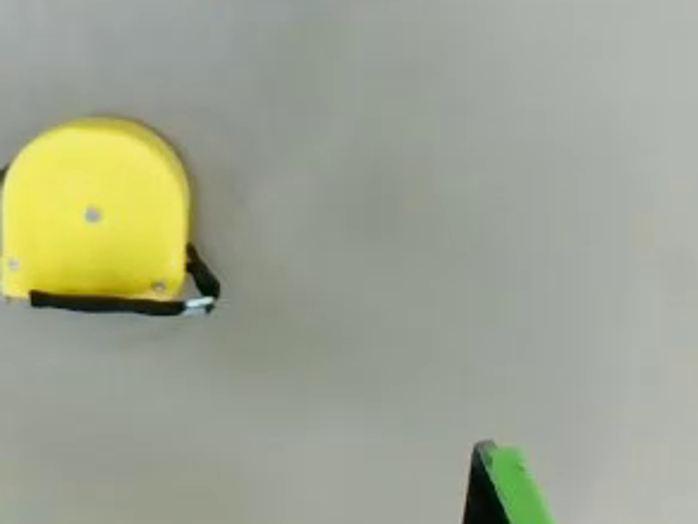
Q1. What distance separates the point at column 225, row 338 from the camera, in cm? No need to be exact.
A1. 29 cm.

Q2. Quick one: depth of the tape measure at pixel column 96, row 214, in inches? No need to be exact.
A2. 10 in.

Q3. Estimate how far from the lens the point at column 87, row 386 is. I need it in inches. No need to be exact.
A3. 12 in.

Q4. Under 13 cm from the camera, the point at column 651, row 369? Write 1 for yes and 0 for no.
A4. 0

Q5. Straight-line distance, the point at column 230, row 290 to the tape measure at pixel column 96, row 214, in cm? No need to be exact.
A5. 6 cm.

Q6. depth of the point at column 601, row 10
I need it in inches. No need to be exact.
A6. 10 in.

